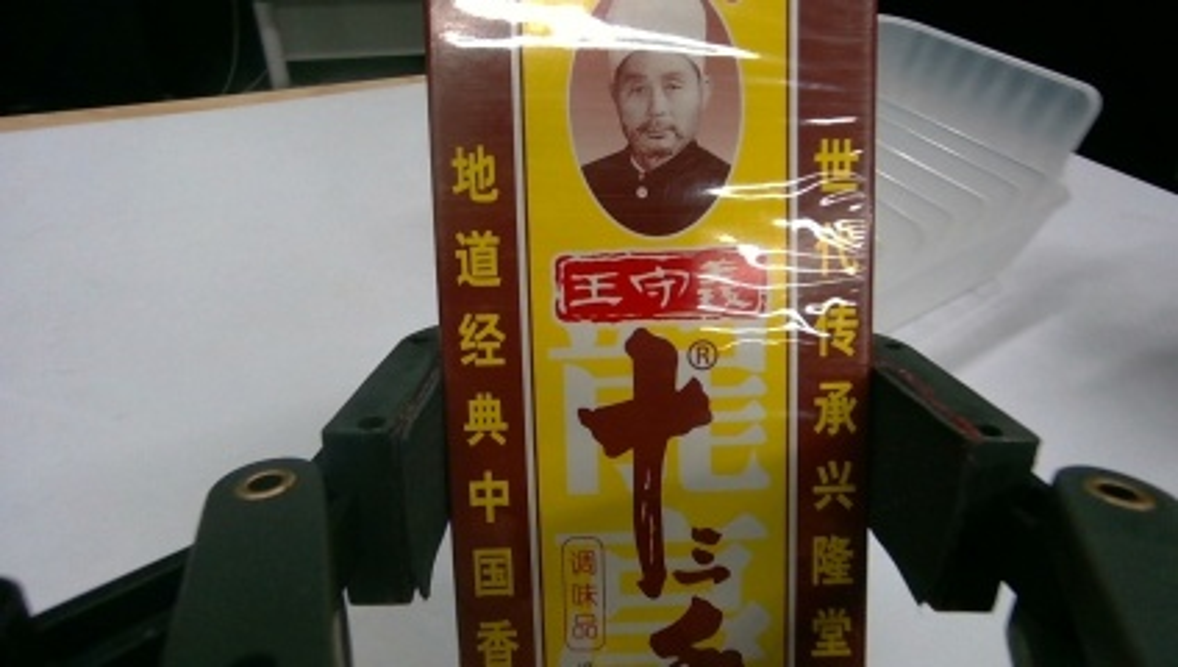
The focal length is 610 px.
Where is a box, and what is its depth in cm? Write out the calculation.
Position in the image: (651, 132)
Edge pixels: (443, 333), (868, 333)
Size in pixels = 868 - 443 = 425 px
Real size ≈ 5.3 cm
Distance from the camera = focal length * real size / size in pixels = 610 * 5.3 / 425 = 7.6 cm
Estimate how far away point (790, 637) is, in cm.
7.9
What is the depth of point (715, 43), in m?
0.071
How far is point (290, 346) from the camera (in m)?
0.236
